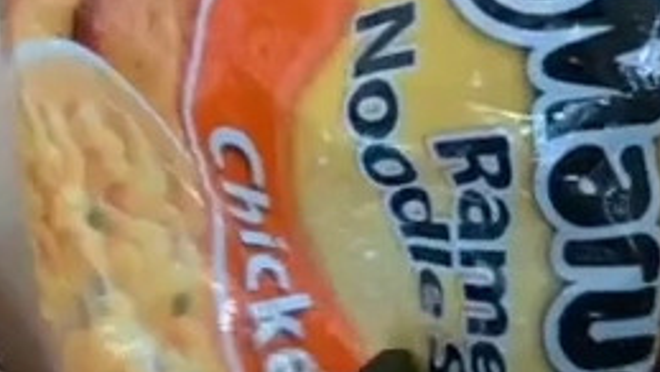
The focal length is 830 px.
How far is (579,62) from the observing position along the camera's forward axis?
0.249 ft

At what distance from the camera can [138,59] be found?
10.9 cm

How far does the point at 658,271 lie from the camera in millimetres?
77

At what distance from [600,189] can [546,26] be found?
1.6 centimetres

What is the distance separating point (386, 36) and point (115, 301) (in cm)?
5.2

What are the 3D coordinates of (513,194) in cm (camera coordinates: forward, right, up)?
(7.9, 1.8, -0.1)

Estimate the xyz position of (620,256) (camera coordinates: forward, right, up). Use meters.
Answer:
(0.077, 0.028, -0.007)

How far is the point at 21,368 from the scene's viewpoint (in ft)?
0.537

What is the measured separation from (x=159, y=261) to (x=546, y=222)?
2.03 inches

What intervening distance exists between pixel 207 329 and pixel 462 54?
0.047m

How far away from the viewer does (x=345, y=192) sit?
9.0cm

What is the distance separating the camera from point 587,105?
0.249 feet

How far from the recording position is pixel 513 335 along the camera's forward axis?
80 millimetres

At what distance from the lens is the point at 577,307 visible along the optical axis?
78 mm

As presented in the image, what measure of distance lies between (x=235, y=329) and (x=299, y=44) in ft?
0.114

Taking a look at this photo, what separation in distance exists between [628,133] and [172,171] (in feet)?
0.186

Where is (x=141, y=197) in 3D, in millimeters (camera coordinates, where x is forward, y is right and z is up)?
(109, -23, -2)

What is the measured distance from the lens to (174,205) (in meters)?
0.106
